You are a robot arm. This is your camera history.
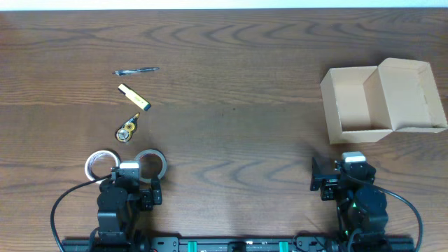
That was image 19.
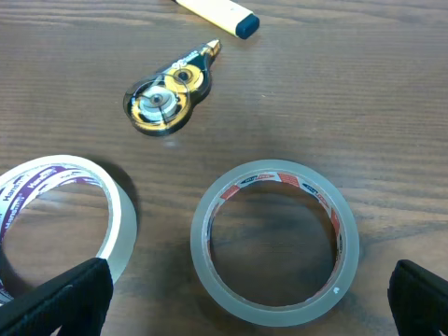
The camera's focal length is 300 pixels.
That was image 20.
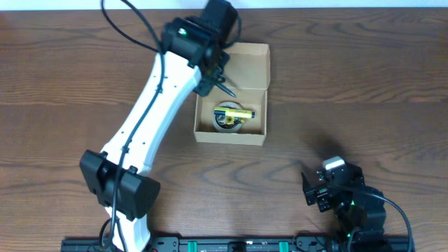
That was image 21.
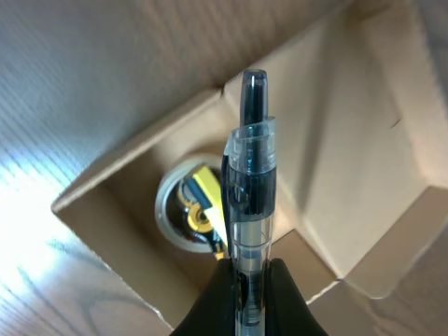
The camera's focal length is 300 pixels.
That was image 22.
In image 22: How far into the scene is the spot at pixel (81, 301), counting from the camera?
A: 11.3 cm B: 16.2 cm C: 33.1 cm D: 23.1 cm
C: 33.1 cm
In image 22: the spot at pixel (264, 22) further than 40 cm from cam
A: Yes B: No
B: No
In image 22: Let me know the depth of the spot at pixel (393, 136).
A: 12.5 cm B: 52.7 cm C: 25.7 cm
C: 25.7 cm
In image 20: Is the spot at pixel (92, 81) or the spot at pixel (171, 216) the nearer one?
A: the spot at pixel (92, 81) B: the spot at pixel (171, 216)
B: the spot at pixel (171, 216)
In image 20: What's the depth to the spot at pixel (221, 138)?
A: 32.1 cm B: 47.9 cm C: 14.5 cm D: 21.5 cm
D: 21.5 cm
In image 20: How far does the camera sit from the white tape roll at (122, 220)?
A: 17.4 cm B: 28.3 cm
A: 17.4 cm
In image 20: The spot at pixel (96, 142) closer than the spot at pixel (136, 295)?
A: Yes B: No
B: No
